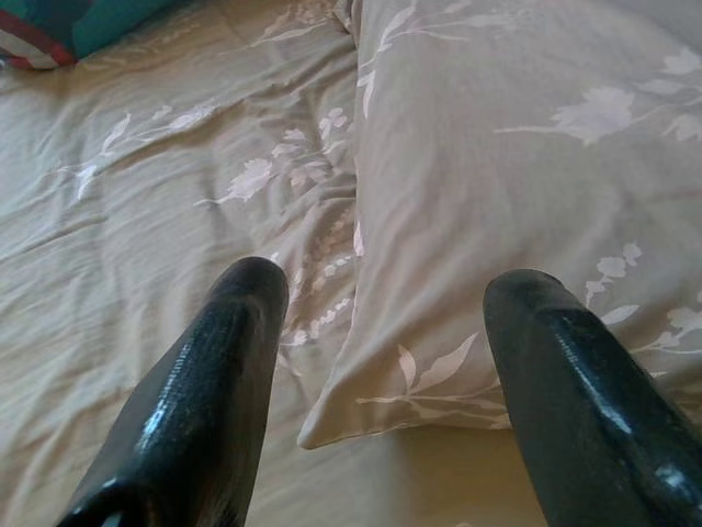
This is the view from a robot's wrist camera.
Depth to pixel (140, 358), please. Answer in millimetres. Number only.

406

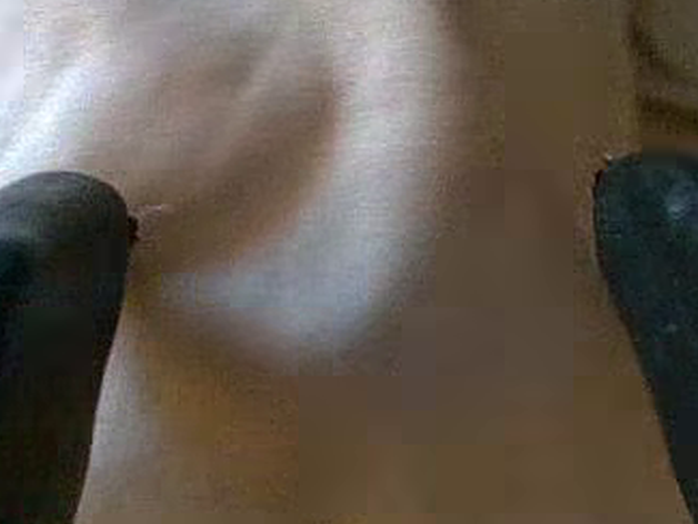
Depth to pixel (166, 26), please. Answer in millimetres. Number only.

102

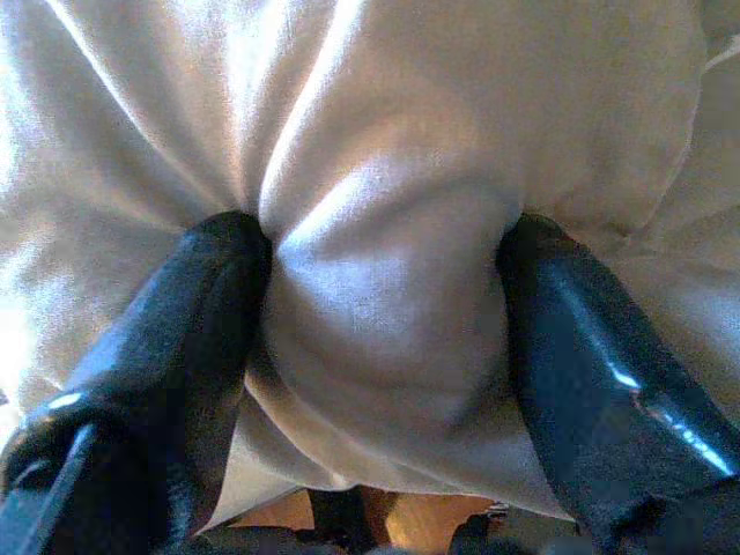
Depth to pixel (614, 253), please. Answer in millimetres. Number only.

101

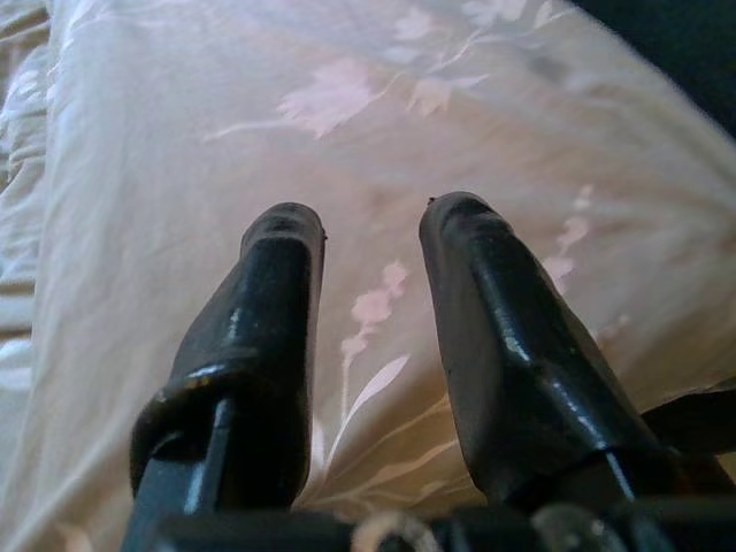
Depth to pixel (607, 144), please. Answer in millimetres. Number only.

224

